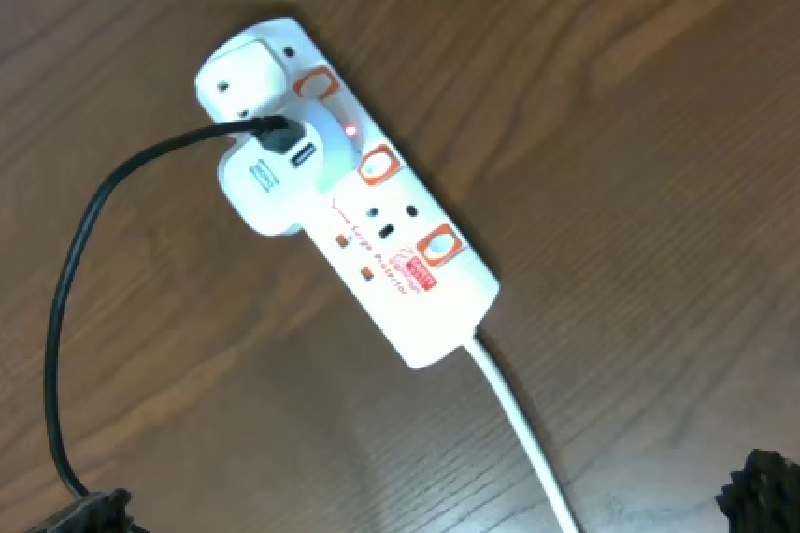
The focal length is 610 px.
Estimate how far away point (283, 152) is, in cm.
29.4
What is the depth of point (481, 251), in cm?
34.3
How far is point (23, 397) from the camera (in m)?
0.397
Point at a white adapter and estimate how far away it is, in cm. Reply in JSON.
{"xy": [314, 176], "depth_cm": 29.4}
